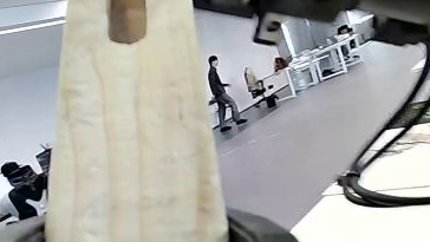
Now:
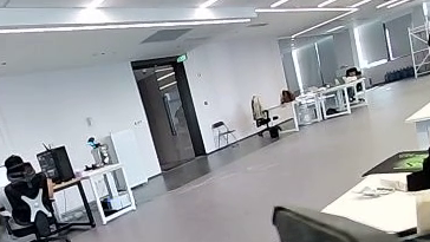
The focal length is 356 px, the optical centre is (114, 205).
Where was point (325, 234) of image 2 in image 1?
on the gripper
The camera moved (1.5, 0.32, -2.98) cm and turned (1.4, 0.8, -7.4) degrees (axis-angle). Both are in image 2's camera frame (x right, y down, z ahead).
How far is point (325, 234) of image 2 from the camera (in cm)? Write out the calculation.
In image 1: it moves with the camera, so can't triangulate
Depth by eye ≈ 7.2 cm
